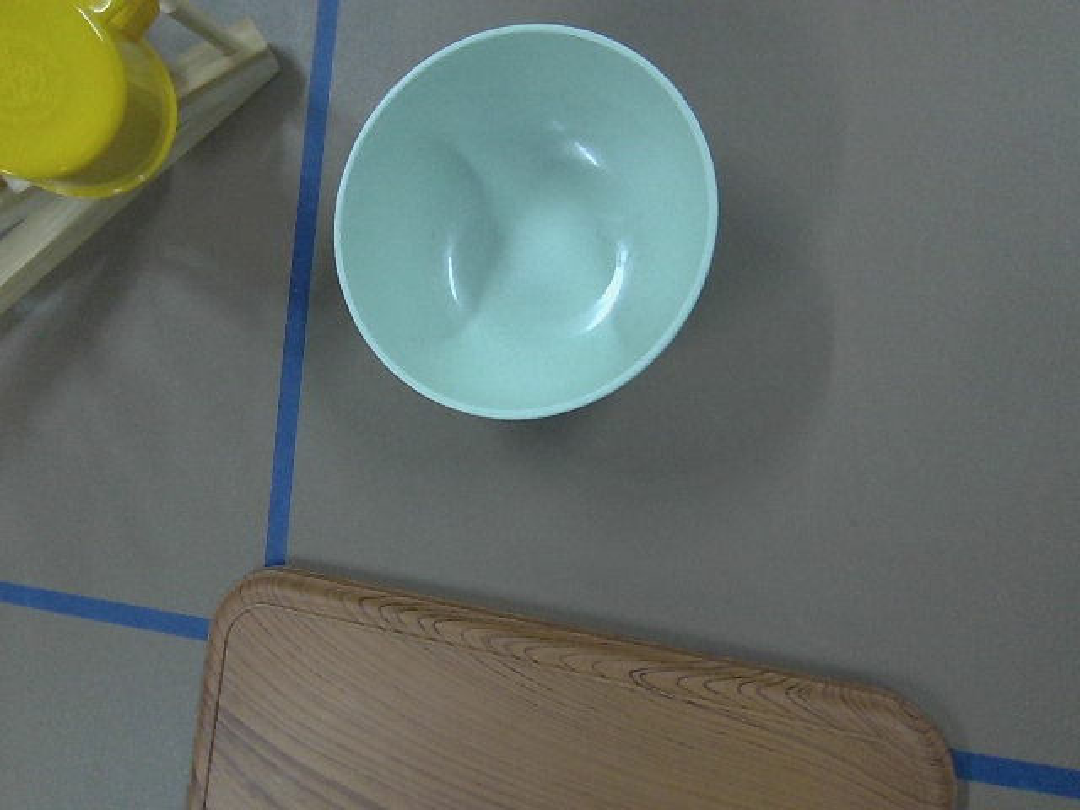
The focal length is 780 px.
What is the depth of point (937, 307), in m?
0.287
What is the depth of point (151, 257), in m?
0.369
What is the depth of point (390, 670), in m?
0.319
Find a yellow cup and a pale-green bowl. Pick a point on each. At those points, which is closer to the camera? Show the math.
Yellow cup: pixel (88, 97), depth: about 26.9 cm
Pale-green bowl: pixel (527, 218), depth: about 32.0 cm
Comparison: 26.9 < 32.0
Closer: yellow cup
